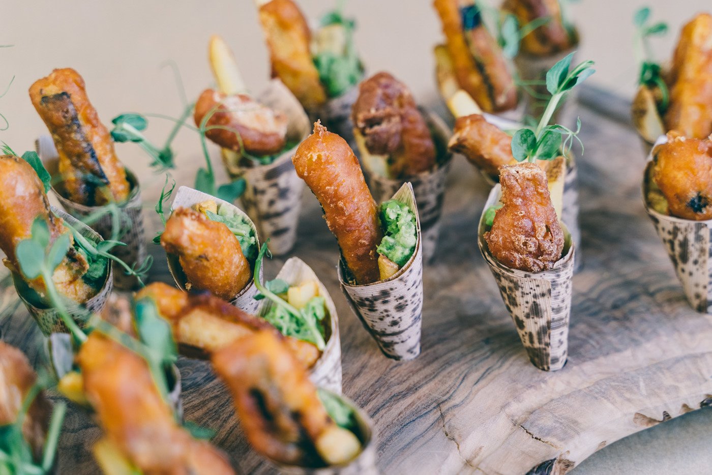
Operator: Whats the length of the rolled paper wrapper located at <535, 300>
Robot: 8 cm or so.
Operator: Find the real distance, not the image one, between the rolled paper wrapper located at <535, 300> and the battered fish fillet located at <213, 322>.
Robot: roughly 13 cm
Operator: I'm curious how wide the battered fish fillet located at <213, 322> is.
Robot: I'd estimate 2 cm.
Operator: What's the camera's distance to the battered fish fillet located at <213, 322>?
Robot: That's 35 cm.
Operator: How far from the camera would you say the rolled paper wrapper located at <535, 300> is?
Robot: It's about 39 cm away.
